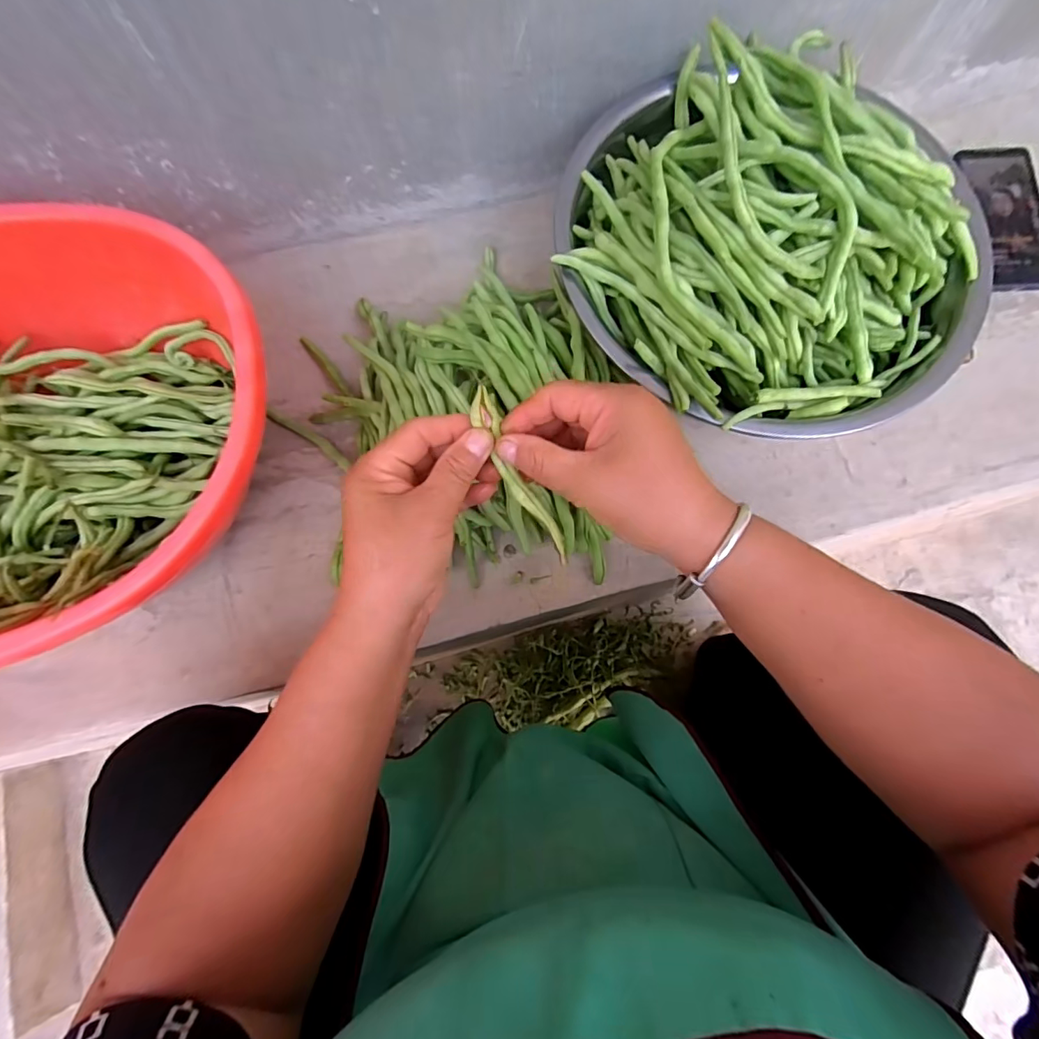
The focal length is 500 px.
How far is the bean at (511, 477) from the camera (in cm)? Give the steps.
Edge pixels: (477, 387), (564, 562)
Actual span: about 10.9 cm
Apparent span = sqrt((564 - 477)^2 + (562 - 387)^2) = 195 px
Depth = focal length * actual span / apparent span = 500 * 10.9 / 195 = 27.9 cm
